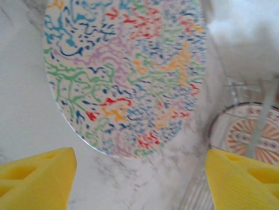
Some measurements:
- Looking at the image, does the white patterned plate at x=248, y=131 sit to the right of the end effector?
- Yes.
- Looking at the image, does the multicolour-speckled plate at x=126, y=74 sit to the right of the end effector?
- No.
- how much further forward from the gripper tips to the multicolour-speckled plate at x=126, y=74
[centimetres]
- 12.0 centimetres more.
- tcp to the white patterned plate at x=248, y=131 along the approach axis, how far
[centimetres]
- Looks like 22.2 centimetres.
